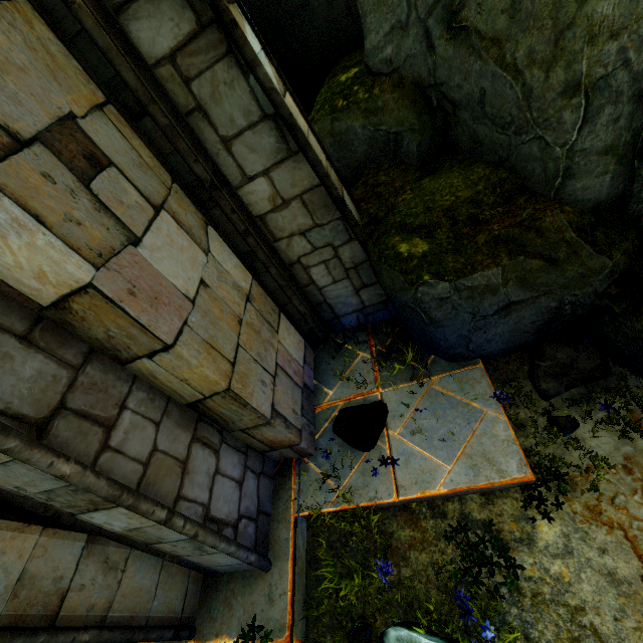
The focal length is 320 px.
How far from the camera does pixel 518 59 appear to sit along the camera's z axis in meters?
2.52

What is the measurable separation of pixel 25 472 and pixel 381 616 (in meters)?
2.78

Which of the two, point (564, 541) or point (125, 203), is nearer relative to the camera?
point (125, 203)

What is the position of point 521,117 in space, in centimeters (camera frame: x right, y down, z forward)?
(167, -171, 269)

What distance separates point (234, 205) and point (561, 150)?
9.29 ft

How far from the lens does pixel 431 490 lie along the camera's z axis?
2.91 metres

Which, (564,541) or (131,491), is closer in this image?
(131,491)

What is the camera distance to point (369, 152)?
14.4ft

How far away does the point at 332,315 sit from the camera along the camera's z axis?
14.6 ft

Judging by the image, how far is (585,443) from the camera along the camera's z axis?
9.07ft

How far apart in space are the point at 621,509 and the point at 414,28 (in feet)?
15.6

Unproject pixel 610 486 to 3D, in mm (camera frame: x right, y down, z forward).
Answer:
(2272, 1300, 2529)

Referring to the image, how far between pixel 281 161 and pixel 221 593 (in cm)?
415

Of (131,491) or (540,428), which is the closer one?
(131,491)

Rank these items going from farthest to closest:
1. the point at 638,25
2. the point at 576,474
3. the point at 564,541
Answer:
the point at 576,474
the point at 564,541
the point at 638,25

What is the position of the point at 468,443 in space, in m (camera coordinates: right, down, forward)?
(1.38, 1.14, 3.01)

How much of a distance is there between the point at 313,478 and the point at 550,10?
14.4 feet

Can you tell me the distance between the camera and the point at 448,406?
10.9 feet

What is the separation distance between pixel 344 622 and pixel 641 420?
3006 millimetres

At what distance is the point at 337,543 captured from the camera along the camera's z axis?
313 centimetres

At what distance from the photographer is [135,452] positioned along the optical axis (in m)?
2.24

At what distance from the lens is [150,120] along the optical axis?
8.52ft

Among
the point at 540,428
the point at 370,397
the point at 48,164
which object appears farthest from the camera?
the point at 370,397
